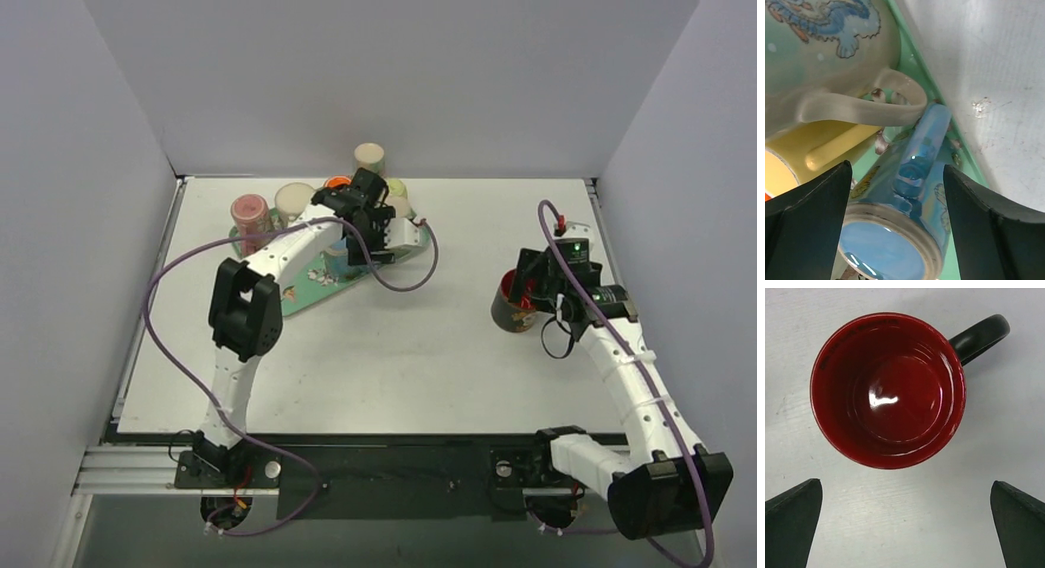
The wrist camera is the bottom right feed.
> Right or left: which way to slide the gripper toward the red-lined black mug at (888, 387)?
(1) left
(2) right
(1)
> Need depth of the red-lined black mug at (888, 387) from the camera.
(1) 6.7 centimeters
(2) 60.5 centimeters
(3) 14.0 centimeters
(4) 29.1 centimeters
(4)
